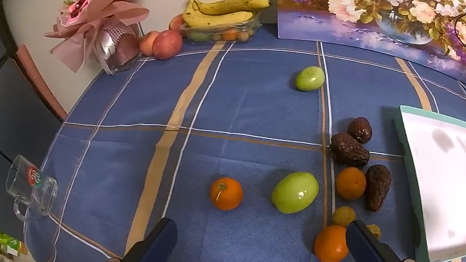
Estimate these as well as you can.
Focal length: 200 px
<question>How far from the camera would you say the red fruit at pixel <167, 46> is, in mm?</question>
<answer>376 mm</answer>
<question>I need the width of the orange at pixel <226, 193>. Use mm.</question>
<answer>36 mm</answer>
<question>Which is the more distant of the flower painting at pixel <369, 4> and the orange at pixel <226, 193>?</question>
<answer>the flower painting</answer>
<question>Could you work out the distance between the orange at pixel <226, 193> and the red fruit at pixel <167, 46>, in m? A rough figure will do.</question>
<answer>0.38 m</answer>
